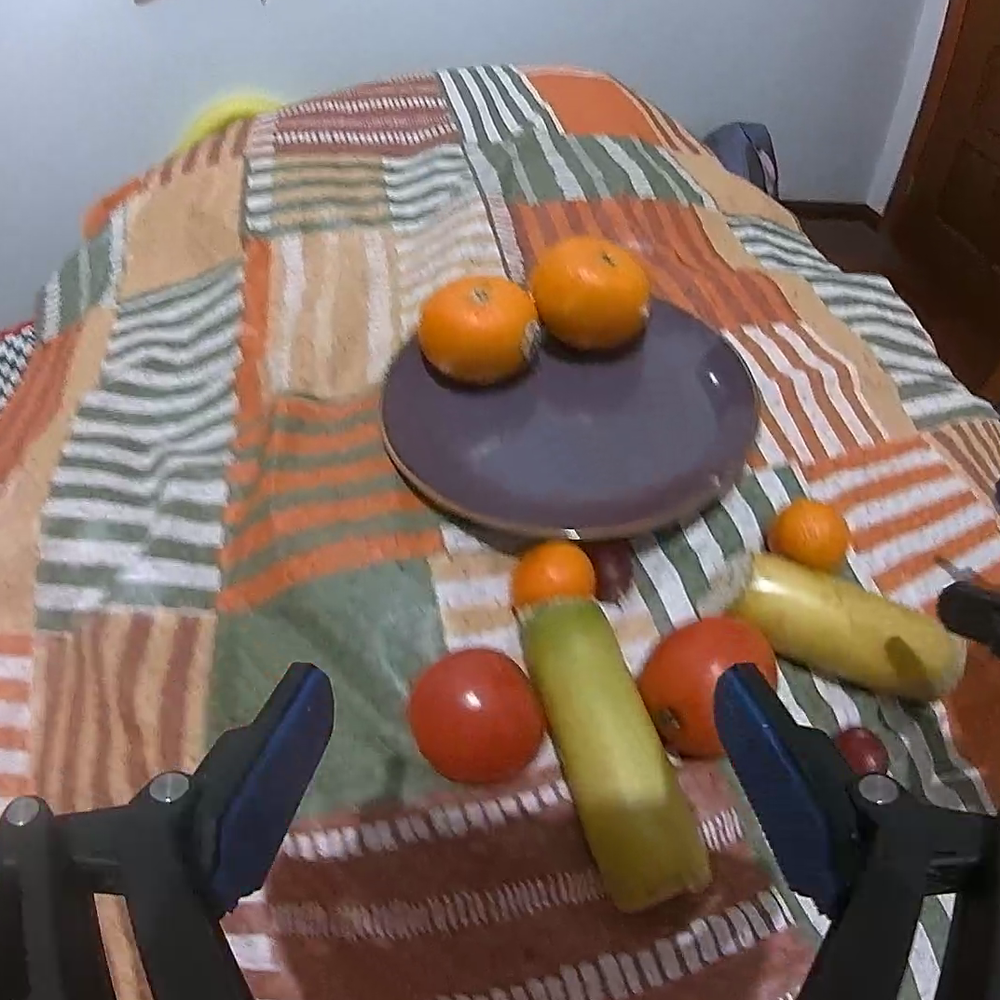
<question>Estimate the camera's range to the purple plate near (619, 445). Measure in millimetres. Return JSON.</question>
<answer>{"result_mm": 277}</answer>
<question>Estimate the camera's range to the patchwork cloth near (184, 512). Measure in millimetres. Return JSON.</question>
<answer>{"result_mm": 252}</answer>
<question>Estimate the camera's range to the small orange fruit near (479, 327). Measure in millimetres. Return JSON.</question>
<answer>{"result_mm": 273}</answer>
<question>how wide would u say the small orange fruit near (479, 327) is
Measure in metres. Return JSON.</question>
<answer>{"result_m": 0.062}</answer>
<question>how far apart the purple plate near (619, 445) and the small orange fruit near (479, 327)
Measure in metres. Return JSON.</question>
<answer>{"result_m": 0.090}</answer>
